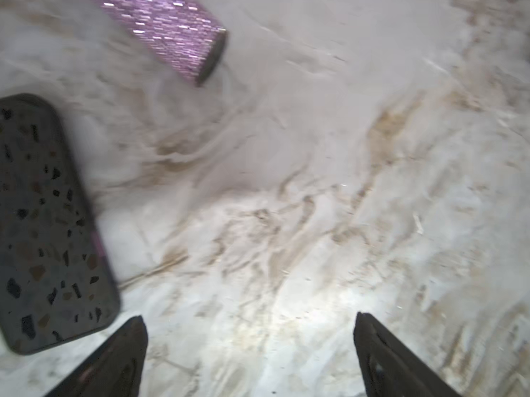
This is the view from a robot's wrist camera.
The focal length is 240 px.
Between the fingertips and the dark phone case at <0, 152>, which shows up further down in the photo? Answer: the fingertips
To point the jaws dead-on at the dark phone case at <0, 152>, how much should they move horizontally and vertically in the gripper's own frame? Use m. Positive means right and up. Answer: [-0.156, 0.042]
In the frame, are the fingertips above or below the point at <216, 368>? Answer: above
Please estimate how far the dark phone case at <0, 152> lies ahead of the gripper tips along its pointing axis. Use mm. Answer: 87
